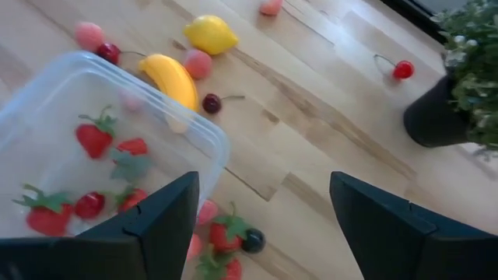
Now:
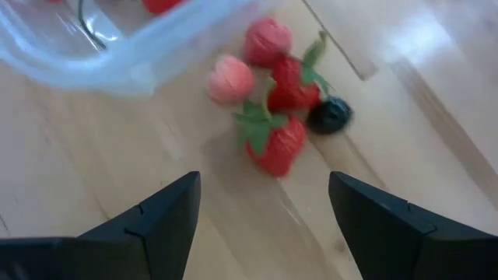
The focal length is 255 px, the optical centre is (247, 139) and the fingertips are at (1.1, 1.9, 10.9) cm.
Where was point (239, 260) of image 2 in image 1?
out of view
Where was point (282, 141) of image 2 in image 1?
out of view
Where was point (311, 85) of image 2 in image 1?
[234, 237]
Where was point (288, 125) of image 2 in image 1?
[228, 270]
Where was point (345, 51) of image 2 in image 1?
[251, 185]
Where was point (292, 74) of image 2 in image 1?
[221, 236]
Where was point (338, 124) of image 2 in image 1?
[259, 247]
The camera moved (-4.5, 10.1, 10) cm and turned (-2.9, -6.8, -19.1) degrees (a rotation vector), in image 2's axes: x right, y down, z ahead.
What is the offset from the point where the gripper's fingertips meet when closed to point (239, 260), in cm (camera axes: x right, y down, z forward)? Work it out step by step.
In image 1: out of view, so can't triangulate
Depth by eye ≈ 13.6 cm
Right of the camera = (x - centre x) · depth / focal length = (239 - 247) · 13.6 / 255 = -0.4 cm
Down from the camera = (y - centre y) · depth / focal length = (260 - 139) · 13.6 / 255 = 6.5 cm
Offset = (right, down, depth) - fingertips = (-0.4, 6.5, 13.6) - (1.1, 1.9, 10.9) = (-1.5, 4.6, 2.7) cm
Between the fingers? no
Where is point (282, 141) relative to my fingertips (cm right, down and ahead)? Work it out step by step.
In image 1: out of view, so can't triangulate
Depth by eye ≈ 12.4 cm
Right of the camera = (x - centre x) · depth / focal length = (282 - 247) · 12.4 / 255 = 1.7 cm
Down from the camera = (y - centre y) · depth / focal length = (141 - 139) · 12.4 / 255 = 0.1 cm
Offset = (right, down, depth) - fingertips = (1.7, 0.1, 12.4) - (1.1, 1.9, 10.9) = (0.6, -1.8, 1.5) cm
Between the fingers? no
